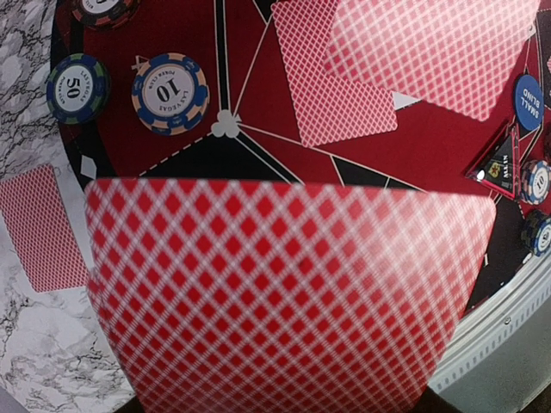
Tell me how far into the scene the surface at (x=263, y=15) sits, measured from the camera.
138 millimetres.

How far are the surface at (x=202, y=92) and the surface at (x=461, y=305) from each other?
139 millimetres.

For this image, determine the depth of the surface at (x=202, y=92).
135 millimetres.

